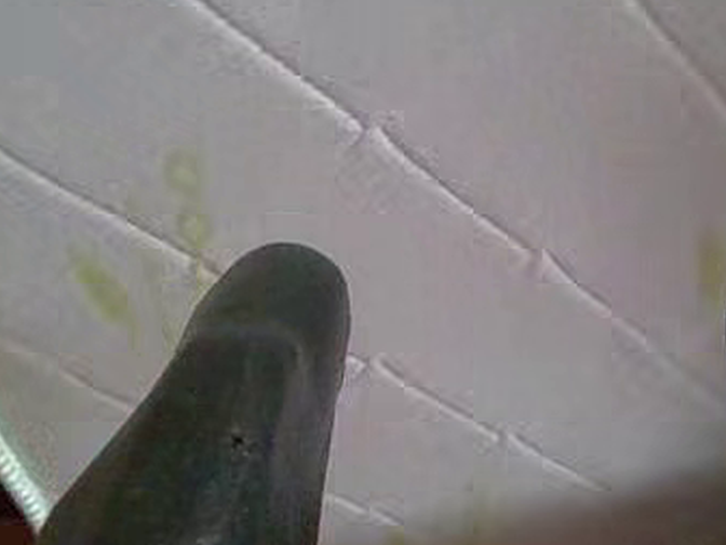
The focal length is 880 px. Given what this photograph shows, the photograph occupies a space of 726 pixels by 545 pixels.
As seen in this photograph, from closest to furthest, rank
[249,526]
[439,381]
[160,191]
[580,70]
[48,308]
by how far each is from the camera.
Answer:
[249,526] → [580,70] → [160,191] → [48,308] → [439,381]

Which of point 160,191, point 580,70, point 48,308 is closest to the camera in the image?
point 580,70

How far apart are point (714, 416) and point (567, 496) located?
11.3cm

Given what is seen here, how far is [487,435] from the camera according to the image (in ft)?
1.63

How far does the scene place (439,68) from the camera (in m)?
0.31

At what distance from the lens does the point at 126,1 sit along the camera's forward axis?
29.0cm

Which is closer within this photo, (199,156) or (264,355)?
(264,355)

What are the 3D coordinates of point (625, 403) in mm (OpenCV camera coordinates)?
(146, 73, 481)

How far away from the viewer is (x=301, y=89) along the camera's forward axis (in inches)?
12.49

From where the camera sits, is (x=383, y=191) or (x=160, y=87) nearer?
(x=160, y=87)

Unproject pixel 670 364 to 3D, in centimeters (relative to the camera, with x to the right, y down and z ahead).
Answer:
(16.3, 4.9, 45.4)

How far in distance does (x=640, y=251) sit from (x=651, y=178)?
45 mm

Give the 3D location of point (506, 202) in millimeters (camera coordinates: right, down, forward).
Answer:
(59, -29, 361)

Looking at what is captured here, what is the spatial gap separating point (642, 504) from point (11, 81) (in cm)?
45.7

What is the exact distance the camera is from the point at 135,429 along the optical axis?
0.07 m

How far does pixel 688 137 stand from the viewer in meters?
0.34

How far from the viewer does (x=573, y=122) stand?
33.1 centimetres

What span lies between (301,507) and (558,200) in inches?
11.83

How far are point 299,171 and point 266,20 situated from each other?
6.8cm

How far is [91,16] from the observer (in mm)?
294

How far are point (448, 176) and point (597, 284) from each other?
10.2cm

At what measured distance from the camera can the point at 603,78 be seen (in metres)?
0.32

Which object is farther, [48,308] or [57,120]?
[48,308]
